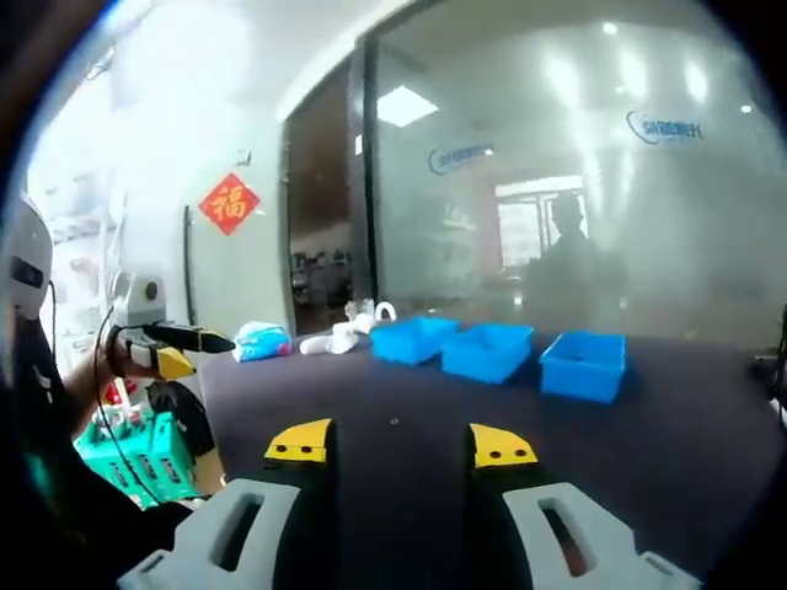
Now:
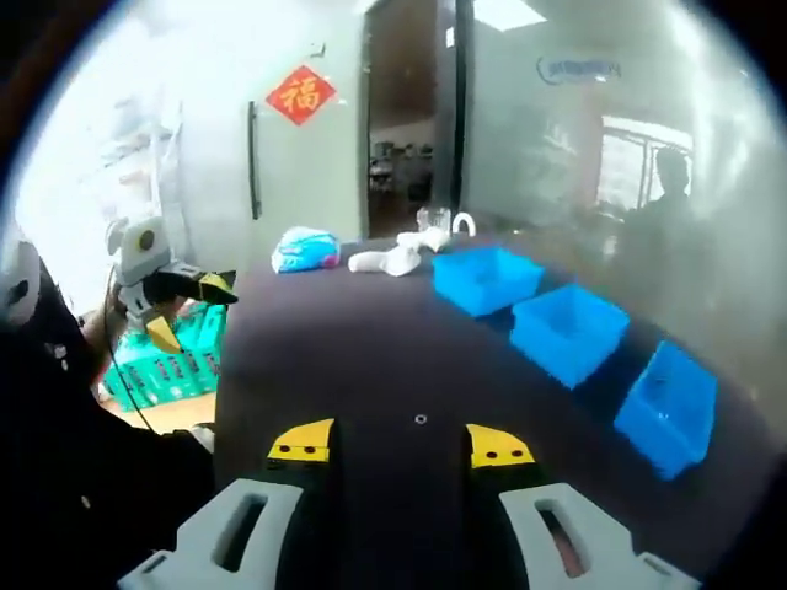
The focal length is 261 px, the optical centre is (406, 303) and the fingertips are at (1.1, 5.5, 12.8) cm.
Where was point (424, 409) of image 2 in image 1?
[395, 416]
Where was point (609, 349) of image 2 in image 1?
[523, 350]
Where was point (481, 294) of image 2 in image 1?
[415, 344]
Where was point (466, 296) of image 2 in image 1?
[404, 350]
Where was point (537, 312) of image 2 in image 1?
[461, 345]
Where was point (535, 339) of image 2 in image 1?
[463, 361]
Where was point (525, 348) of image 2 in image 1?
[456, 370]
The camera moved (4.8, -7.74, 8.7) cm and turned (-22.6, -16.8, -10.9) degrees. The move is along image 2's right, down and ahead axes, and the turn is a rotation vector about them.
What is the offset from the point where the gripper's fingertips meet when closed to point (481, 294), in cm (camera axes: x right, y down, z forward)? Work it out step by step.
Same point in image 1: (415, 344)
Lens distortion: small
With the camera's turn undone = (415, 344) rotated by (22.6, 16.8, 10.9) degrees = (498, 248)
Parallax in y = 248 - 294 = -46 px
Pixels from centre = 248 - 303 = -55 px
Depth = (focal length * move down - pixels from centre * move ahead) / parallax = (261 * (-7.74) - (-55) * 8.7) / (-46) = (-2020.14 - (-478.5)) / (-46) = -1541.64 / (-46) = 33.5 cm
Right of the camera ~ 9.9 cm
Down from the camera ~ -1.2 cm
From the fingertips = (right, down, depth) - fingertips = (9.9, -1.2, 33.5) - (1.1, 5.5, 12.8) = (8.8, -6.7, 20.7) cm
Between the fingers? no
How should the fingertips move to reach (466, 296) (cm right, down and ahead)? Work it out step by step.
Same point in image 1: (404, 350)
Lens distortion: small
With the camera's turn undone = (404, 350) rotated by (22.6, 16.8, 10.9) degrees = (484, 252)
Parallax in y = 252 - 296 = -44 px
Pixels from centre = 252 - 303 = -51 px
Depth = (focal length * move down - pixels from centre * move ahead) / parallax = (261 * (-7.74) - (-51) * 8.7) / (-44) = (-2020.14 - (-443.7)) / (-44) = -1576.44 / (-44) = 35.8 cm
Right of the camera ~ 8.4 cm
Down from the camera ~ -0.9 cm
From the fingertips = (right, down, depth) - fingertips = (8.4, -0.9, 35.8) - (1.1, 5.5, 12.8) = (7.3, -6.4, 23.0) cm
Between the fingers? no
